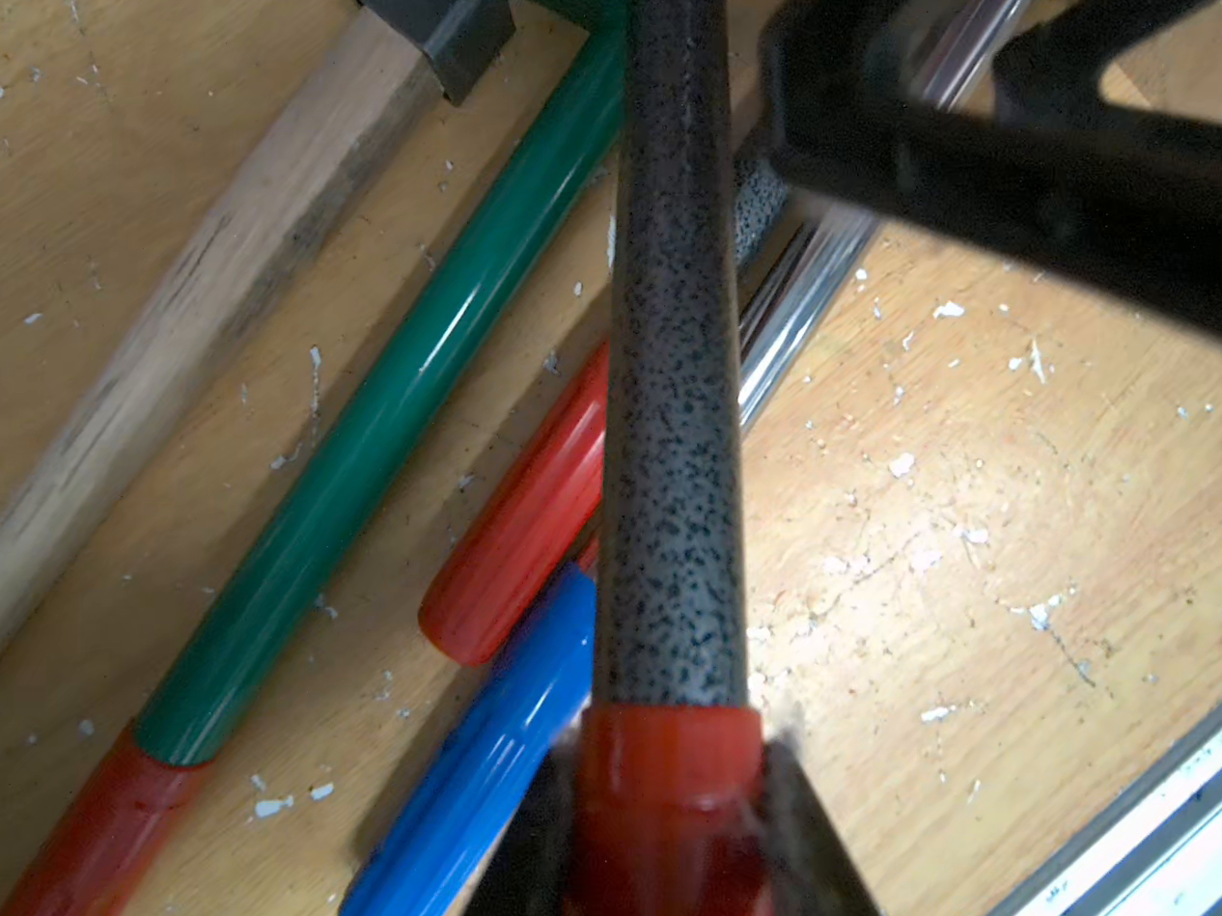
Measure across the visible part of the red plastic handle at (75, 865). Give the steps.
Physical span ≈ 2.5 cm
Endpoints: (44, 844), (127, 899)
Span in the image = √((127 − 44)² + (899 − 844)²) = 100 px
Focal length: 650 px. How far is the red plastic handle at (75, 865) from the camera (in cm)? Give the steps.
Depth = focal length × physical span ÷ span in the image = 650 × 2.5 ÷ 100 = 16.2 cm
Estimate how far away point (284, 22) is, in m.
0.201
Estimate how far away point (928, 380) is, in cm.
21.2
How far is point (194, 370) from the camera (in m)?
0.178
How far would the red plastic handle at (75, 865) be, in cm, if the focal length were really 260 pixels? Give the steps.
Depth = focal length × physical span ÷ span in the image = 260 × 2.5 ÷ 100 = 6.5 cm
